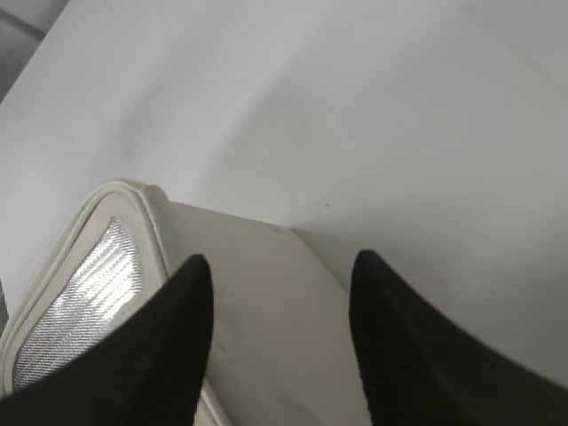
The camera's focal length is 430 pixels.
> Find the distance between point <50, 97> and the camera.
52.3cm
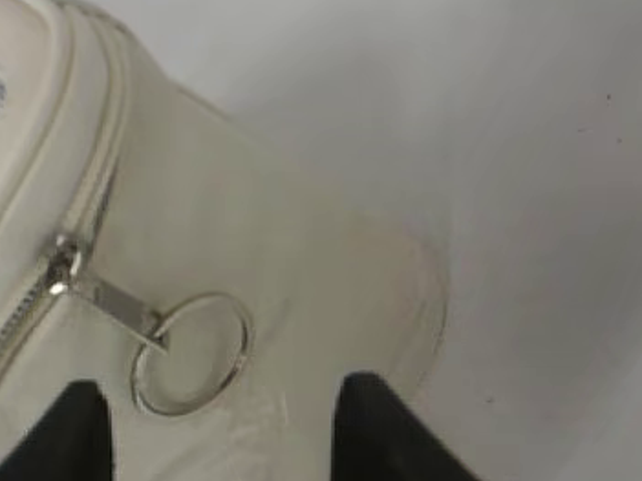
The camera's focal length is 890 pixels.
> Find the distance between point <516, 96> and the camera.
19.9cm
